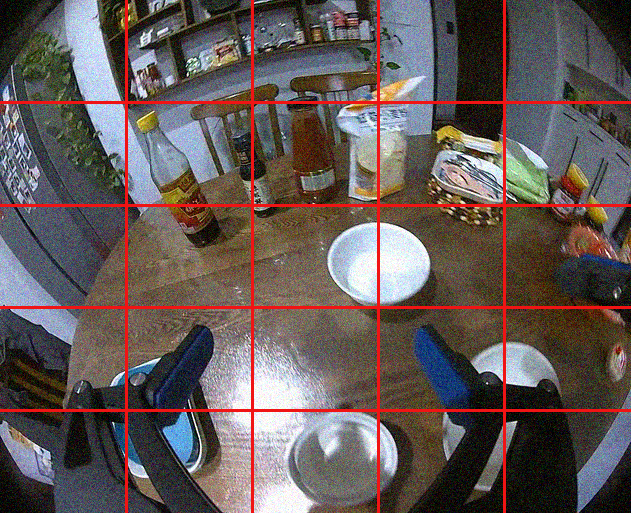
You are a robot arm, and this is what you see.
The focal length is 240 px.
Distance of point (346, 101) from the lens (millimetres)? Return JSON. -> {"estimate_mm": 1041}
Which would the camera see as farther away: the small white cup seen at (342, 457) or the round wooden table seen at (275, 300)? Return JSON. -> {"estimate": "round wooden table"}
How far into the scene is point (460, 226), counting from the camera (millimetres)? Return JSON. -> {"estimate_mm": 348}
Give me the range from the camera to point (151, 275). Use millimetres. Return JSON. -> {"estimate_mm": 371}
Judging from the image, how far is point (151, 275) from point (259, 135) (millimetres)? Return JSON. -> {"estimate_mm": 1052}
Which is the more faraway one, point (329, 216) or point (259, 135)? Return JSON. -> {"estimate": "point (259, 135)"}
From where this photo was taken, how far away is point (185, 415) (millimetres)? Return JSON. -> {"estimate_mm": 184}
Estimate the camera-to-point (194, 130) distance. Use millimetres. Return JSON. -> {"estimate_mm": 1102}
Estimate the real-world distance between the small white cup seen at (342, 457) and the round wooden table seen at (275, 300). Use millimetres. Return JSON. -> {"estimate_mm": 207}
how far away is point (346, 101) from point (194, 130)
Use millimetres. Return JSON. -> {"estimate_mm": 847}
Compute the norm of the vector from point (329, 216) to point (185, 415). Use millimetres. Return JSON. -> {"estimate_mm": 354}
